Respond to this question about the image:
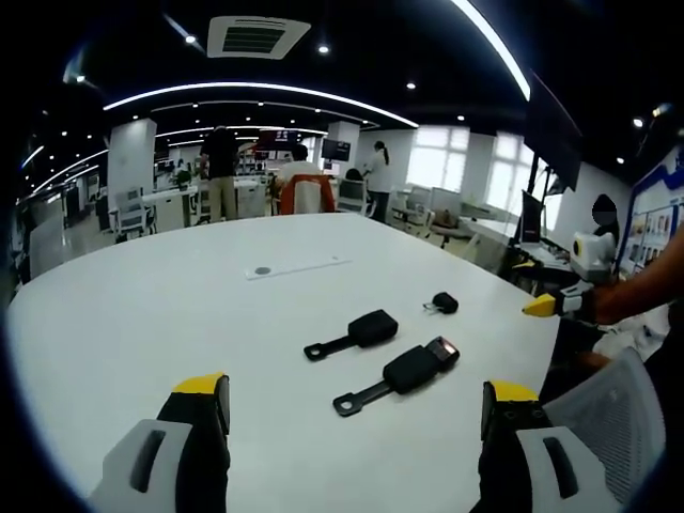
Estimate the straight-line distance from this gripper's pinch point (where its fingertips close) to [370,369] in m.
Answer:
0.213

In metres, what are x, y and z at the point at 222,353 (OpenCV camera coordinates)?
(-0.194, 0.115, 0.289)

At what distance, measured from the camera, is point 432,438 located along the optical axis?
0.690 feet

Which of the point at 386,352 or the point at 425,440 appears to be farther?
the point at 386,352

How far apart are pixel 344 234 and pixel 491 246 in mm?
2324

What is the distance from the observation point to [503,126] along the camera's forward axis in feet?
10.911

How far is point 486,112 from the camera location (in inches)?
115.94

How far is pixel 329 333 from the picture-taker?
37.4cm

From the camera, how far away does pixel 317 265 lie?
61.9cm

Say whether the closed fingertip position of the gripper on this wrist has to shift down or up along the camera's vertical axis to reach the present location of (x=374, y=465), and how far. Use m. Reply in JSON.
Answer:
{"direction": "down", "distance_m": 0.141}

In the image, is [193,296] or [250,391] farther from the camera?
[193,296]

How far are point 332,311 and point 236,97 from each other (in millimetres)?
5792

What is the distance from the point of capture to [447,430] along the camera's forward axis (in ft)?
0.721

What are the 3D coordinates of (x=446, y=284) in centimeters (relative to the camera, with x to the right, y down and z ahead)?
(27.1, 2.3, 61.5)

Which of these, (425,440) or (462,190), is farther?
(462,190)

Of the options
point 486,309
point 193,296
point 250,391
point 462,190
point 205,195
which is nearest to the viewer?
point 250,391

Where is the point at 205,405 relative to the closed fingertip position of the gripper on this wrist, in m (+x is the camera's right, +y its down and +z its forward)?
(-0.063, -0.006, -0.049)

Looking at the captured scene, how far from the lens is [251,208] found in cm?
295.6

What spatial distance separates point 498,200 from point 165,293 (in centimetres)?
529.5

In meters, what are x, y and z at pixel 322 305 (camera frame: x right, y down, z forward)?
(-0.059, 0.057, 0.449)

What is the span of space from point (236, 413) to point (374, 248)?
70.1 centimetres

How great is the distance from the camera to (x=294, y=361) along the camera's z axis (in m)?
0.306

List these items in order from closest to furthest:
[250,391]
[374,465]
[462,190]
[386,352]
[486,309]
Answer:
[374,465], [250,391], [386,352], [486,309], [462,190]

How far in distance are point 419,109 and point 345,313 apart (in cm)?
554.1

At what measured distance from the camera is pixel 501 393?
83 mm

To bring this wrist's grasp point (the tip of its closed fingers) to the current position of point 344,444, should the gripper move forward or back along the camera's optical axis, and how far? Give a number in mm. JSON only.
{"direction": "forward", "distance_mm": 85}

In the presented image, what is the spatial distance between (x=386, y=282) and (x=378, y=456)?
431 millimetres
